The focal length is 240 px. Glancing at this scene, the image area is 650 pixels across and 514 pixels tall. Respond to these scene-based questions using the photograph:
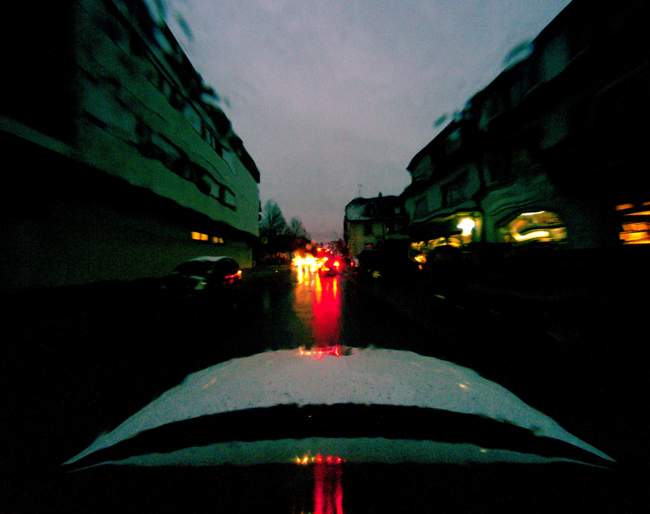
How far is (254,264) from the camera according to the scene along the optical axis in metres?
29.5

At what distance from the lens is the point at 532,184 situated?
997 centimetres

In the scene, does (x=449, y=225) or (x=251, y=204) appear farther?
(x=251, y=204)

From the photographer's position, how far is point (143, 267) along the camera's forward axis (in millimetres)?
9608

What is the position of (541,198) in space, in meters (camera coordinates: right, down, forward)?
(8.41, -2.22, 9.64)

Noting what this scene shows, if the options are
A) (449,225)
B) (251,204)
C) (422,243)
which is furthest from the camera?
(251,204)

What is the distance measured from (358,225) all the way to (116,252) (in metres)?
28.6

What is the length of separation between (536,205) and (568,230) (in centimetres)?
163

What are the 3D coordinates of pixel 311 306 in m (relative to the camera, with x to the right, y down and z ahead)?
(-0.54, 1.55, 7.45)

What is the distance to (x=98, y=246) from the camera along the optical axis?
7.67 metres

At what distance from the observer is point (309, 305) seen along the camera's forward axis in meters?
7.76

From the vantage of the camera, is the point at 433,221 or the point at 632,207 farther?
the point at 433,221

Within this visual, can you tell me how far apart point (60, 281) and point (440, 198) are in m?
18.9

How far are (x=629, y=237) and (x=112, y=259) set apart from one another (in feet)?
58.1

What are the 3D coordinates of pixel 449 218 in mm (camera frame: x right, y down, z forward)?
(7734, -2361, 15678)

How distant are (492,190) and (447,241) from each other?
16.3 ft

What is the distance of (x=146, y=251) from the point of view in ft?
32.3

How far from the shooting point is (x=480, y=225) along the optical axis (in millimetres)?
13197

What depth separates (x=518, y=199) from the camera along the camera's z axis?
10686mm

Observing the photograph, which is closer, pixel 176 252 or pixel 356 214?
pixel 176 252

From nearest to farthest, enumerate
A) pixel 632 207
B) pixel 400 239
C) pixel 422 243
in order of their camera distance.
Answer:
pixel 632 207
pixel 422 243
pixel 400 239

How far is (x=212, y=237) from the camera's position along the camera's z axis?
16234 mm

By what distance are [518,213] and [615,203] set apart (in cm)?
315
